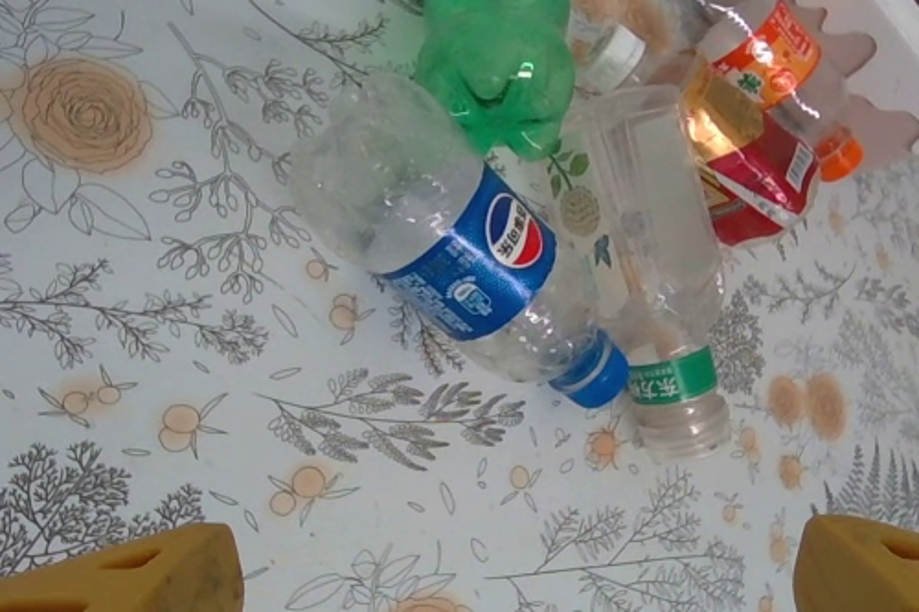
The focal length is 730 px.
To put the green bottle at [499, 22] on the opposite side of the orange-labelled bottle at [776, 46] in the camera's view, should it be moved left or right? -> Right
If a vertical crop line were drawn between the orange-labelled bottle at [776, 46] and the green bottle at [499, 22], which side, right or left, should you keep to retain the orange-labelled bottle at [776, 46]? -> Right
